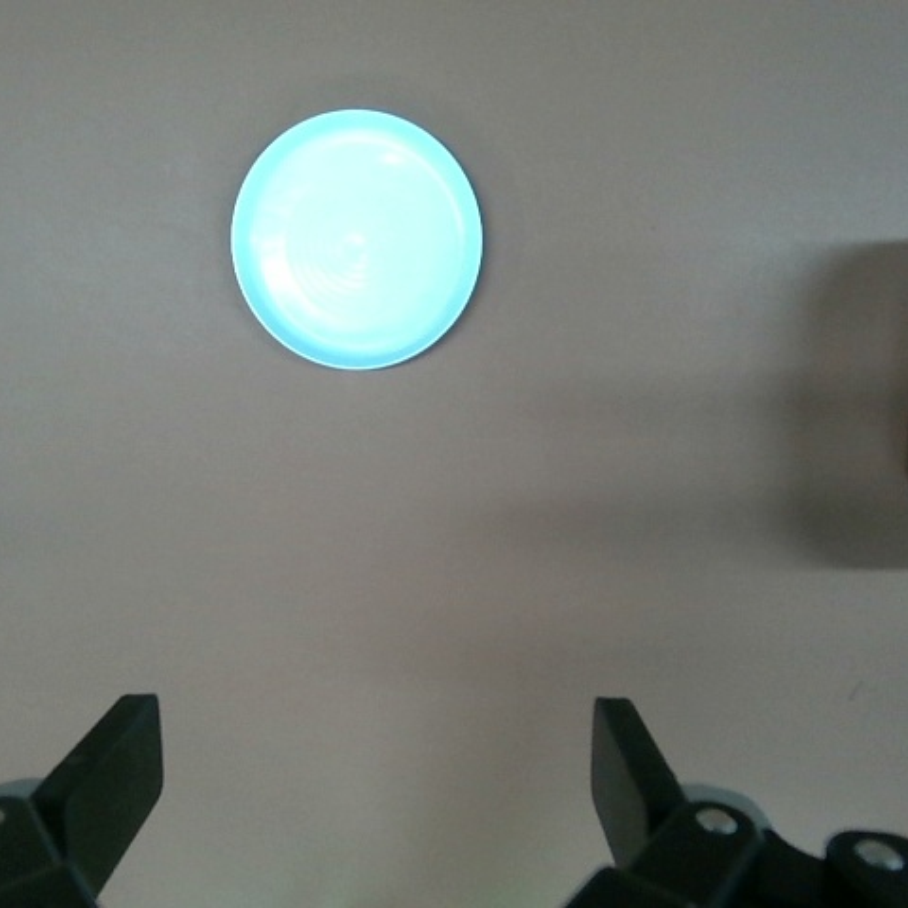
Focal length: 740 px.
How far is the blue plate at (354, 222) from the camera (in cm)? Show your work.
True span ~ 18.4 cm
Edge pixels: (356, 110), (356, 367)
Span in pixels = 367 - 110 = 257 px
Depth = focal length * true span / span in pixels = 740 * 18.4 / 257 = 53.0 cm
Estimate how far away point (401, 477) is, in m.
0.590
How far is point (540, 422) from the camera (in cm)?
57.9
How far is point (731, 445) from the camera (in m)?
0.579
